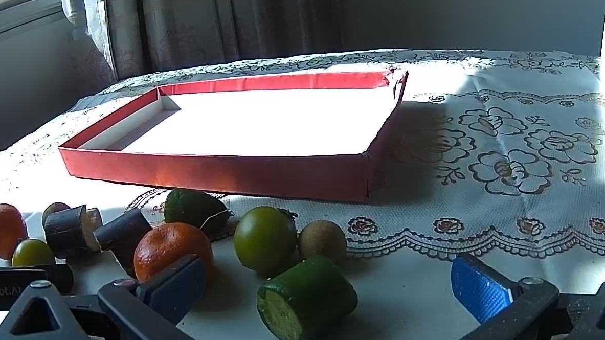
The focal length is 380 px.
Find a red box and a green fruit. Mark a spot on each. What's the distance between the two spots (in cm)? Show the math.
Red box: at (302, 136), depth ~ 35.6 cm
Green fruit: at (265, 240), depth ~ 19.4 cm
Offset in the image plane ~ 6.6 cm
Depth offset = 35.6 - 19.4 = 16.2 cm
Straight-line distance = sqrt(offset in the image plane**2 + depth offset**2) = sqrt(6.6**2 + 16.2**2) = 17.5 cm
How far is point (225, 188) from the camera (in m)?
0.28
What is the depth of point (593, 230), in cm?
19.6
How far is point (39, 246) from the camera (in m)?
0.19
